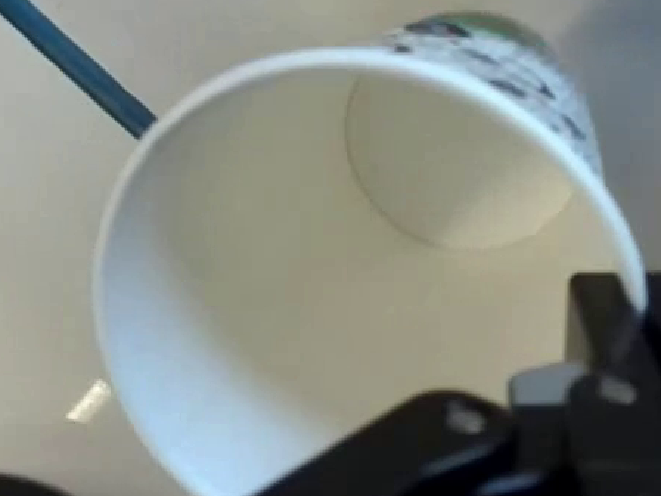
Query: Which of the two, the spot at (608, 282) or the spot at (301, 188), is further from the camera? Format: JSON
Result: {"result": "spot at (301, 188)"}
Query: What depth does the camera see the spot at (537, 411) at (cm)? Format: JSON
Result: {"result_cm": 13.1}
Query: How much farther into the scene does the spot at (112, 459) lie than the spot at (347, 359) (cm)? Format: JSON
Result: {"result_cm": 20.3}
